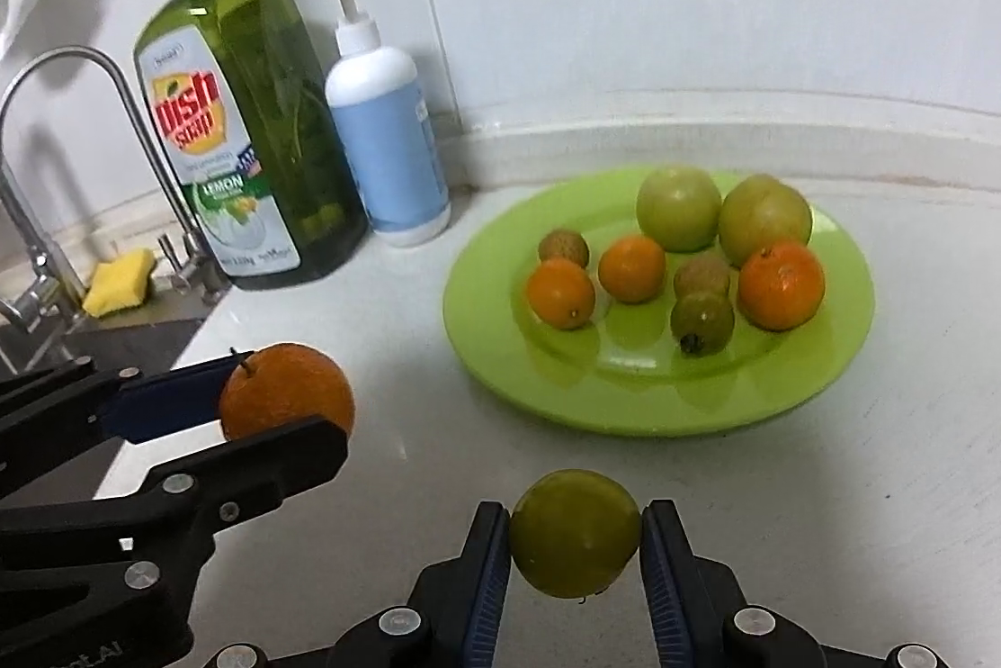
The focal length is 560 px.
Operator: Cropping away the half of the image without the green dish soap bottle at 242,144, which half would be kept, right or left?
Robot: Left
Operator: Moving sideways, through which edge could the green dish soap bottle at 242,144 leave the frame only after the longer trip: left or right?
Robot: Right
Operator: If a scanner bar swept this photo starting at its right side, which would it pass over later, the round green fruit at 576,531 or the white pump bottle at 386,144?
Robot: The white pump bottle
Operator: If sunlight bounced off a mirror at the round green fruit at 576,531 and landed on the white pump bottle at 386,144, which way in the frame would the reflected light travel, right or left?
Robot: Left
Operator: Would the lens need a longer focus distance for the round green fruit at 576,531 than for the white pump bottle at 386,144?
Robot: No
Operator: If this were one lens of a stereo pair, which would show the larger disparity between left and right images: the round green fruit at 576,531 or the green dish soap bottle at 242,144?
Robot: The round green fruit
